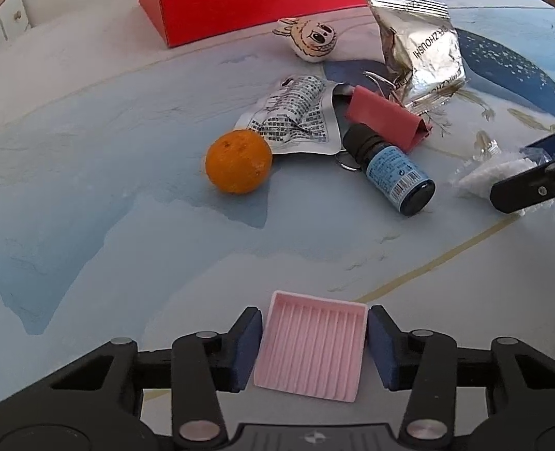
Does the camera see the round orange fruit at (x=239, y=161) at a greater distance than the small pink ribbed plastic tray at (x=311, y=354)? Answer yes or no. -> Yes
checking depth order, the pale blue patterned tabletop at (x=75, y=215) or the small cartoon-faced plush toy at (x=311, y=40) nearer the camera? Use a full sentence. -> Of the pale blue patterned tabletop at (x=75, y=215) and the small cartoon-faced plush toy at (x=311, y=40), the camera is closer to the pale blue patterned tabletop.
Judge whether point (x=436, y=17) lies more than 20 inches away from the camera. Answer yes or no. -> No
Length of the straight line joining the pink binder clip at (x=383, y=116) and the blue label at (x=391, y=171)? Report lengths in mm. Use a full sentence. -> The segment joining the pink binder clip at (x=383, y=116) and the blue label at (x=391, y=171) has a length of 53 millimeters.
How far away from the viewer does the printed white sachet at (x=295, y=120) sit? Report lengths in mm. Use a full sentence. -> The printed white sachet at (x=295, y=120) appears at a camera distance of 236 millimeters.
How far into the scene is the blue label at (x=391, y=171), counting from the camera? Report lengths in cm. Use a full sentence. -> The blue label at (x=391, y=171) has a depth from the camera of 19.5 centimeters.
